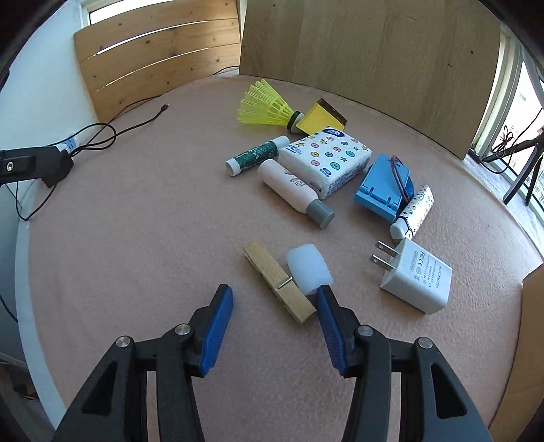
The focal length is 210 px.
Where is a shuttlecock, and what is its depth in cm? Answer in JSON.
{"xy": [261, 106], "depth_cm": 20.3}
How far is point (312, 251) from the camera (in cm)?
12.8
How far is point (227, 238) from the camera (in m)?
0.15
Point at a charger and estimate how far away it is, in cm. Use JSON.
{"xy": [416, 276], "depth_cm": 10.4}
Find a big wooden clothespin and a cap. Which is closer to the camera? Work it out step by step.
Big wooden clothespin: pixel (282, 284), depth ≈ 11.9 cm
Cap: pixel (318, 210), depth ≈ 14.4 cm
Comparison: 11.9 < 14.4
Closer to the camera: big wooden clothespin
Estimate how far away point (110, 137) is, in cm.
26.7
